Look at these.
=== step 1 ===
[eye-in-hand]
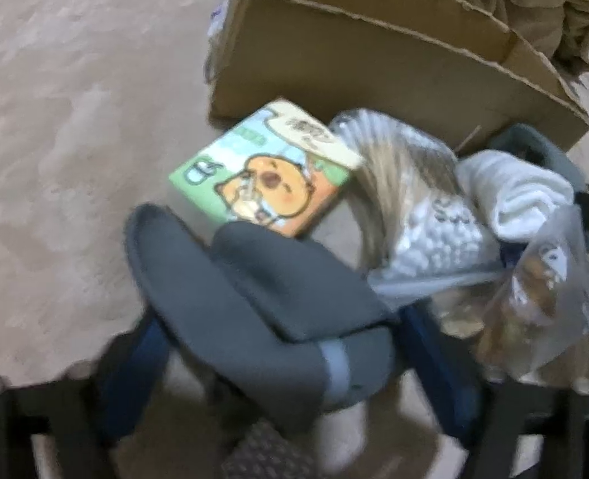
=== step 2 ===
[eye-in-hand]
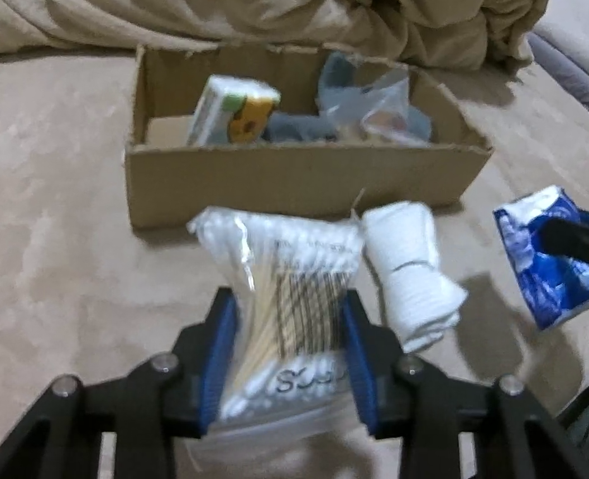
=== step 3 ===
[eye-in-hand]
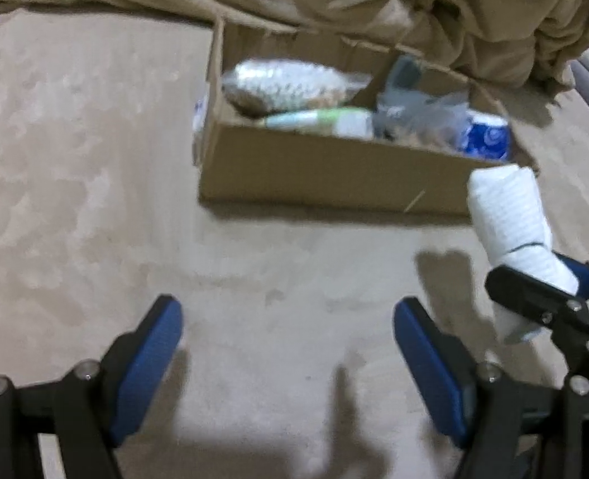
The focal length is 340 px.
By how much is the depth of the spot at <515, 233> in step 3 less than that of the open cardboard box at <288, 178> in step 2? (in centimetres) 3.7cm
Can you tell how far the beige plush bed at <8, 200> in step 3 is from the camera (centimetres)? approximately 16.1cm
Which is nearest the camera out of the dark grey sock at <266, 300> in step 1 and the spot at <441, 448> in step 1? the dark grey sock at <266, 300> in step 1
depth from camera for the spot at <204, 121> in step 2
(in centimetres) approximately 18.2cm
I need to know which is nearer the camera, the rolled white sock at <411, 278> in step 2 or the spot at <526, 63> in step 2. the rolled white sock at <411, 278> in step 2
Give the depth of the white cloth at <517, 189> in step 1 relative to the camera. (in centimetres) approximately 11.7cm
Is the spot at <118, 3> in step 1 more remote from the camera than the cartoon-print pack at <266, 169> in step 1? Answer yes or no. yes
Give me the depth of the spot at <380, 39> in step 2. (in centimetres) approximately 40.4cm
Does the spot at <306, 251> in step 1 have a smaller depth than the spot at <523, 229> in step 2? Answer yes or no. yes
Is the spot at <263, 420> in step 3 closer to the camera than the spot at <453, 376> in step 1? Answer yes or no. no
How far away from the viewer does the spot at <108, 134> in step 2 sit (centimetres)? approximately 23.8cm
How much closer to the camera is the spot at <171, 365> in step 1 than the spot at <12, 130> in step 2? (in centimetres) 11.9cm
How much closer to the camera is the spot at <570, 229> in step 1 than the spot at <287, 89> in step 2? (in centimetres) 16.9cm
